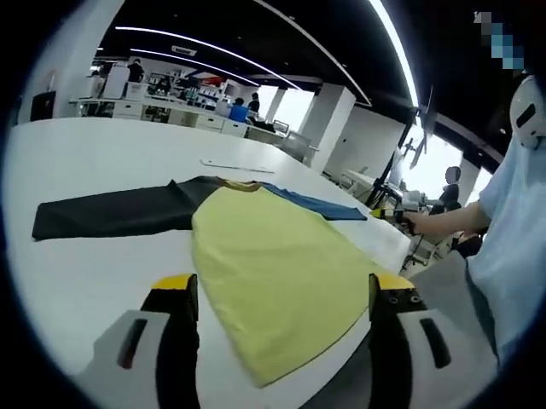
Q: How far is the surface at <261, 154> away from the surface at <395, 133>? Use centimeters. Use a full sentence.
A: The Euclidean distance from the surface at <261, 154> to the surface at <395, 133> measures 476.1 cm.
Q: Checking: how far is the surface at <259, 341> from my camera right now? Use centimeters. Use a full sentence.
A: The surface at <259, 341> lies at roughly 14.4 cm from the camera.
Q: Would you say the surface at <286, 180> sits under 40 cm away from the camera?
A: no
